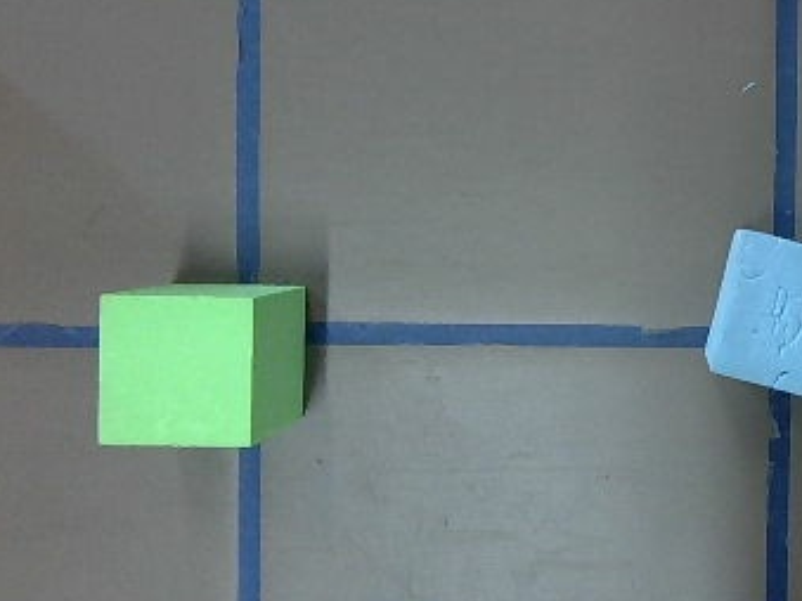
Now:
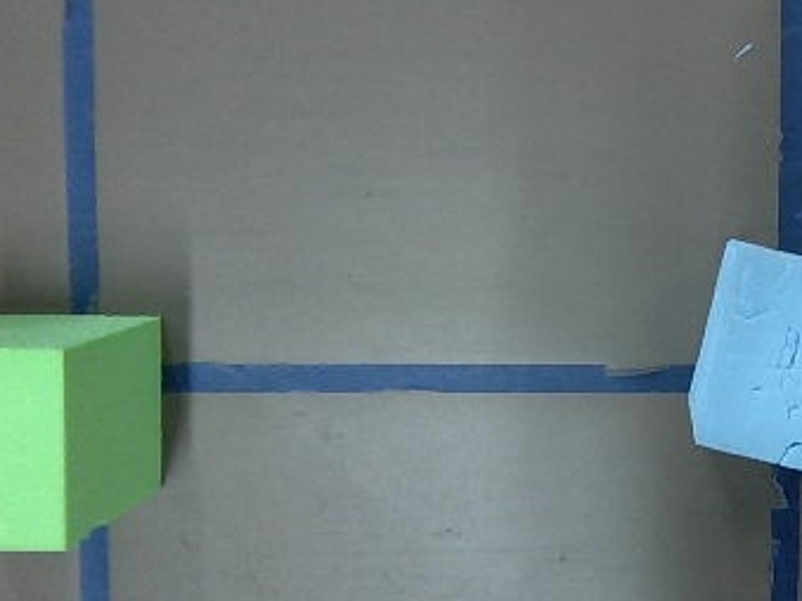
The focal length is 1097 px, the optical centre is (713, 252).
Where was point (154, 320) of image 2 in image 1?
[301, 288]
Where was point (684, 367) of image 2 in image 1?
[701, 327]
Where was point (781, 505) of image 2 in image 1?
[776, 435]
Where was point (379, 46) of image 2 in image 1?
[473, 83]
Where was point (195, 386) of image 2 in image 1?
[329, 340]
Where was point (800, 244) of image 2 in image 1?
[790, 233]
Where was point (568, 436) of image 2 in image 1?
[613, 380]
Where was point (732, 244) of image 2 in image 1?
[738, 232]
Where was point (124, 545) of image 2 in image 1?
[272, 463]
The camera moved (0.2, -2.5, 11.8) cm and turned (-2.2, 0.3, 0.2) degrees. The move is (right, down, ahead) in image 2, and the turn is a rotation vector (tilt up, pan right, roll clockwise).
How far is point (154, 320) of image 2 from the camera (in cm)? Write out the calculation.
Match in image 1: (301, 288)
Lens distortion: small
Without the rotation = (301, 288) rotated by (2.2, -0.3, -0.2) degrees = (295, 247)
Shift in x = 295 - 154 = 141 px
Pixels from centre = 295 - 713 = -418 px
Depth = (focal length × move right - pixels from centre × move ahead) / shift = (1097 × 0.2 - (-418) × 11.8) / 141 = (219.4 - (-4932.4)) / 141 = 5151.8 / 141 = 36.5 cm
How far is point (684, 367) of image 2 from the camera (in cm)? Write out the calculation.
Match in image 1: (701, 327)
Lens distortion: small
Without the rotation = (701, 327) rotated by (2.2, -0.3, -0.2) degrees = (695, 285)
Shift in y = 285 - 367 = -82 px
Pixels from centre = 285 - 252 = 33 px
Depth = (focal length × move down - pixels from centre × move ahead) / shift = (1097 × (-2.5) - 33 × 11.8) / (-82) = (-2742.5 - 389.4) / (-82) = -3131.9 / (-82) = 38.2 cm
